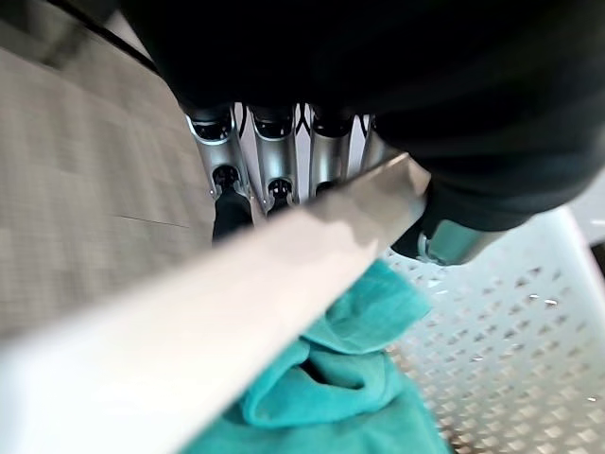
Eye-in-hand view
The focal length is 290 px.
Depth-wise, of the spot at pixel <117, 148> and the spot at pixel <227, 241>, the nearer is the spot at pixel <227, 241>.
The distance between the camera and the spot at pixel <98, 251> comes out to 71 cm.
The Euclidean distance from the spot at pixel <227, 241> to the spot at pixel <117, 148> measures 101 cm.
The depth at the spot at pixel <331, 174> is 12 cm.
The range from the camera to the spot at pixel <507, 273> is 18 cm.
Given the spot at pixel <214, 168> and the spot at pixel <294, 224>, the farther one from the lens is the spot at pixel <214, 168>.
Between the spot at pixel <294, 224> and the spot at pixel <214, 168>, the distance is 5 cm.
